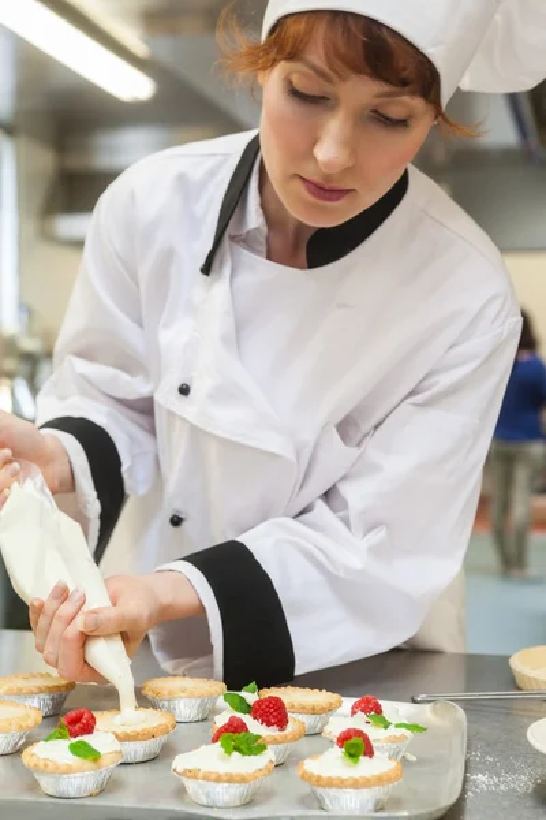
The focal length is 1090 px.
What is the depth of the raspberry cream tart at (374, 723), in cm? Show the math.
Opposite edges: (322, 732), (416, 757)
Real size ≈ 9.7 cm
Size in pixels = √((416 - 322)² + (757 - 732)²) = 97 px
Distance from the camera = focal length · real size / size in pixels = 1090 · 9.7 / 97 = 109.0 cm
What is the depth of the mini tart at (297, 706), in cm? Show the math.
Opposite edges: (259, 696), (341, 696)
Real size ≈ 8.9 cm
Size in pixels = 341 - 259 = 82 px
Distance from the camera = focal length · real size / size in pixels = 1090 · 8.9 / 82 = 118.3 cm
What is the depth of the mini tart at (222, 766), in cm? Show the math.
Opposite edges: (171, 768), (274, 768)
Real size ≈ 9.0 cm
Size in pixels = 274 - 171 = 103 px
Distance from the camera = focal length · real size / size in pixels = 1090 · 9.0 / 103 = 95.2 cm
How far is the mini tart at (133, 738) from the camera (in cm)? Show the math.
Opposite edges: (96, 728), (174, 728)
Real size ≈ 7.7 cm
Size in pixels = 174 - 96 = 78 px
Distance from the camera = focal length · real size / size in pixels = 1090 · 7.7 / 78 = 107.6 cm
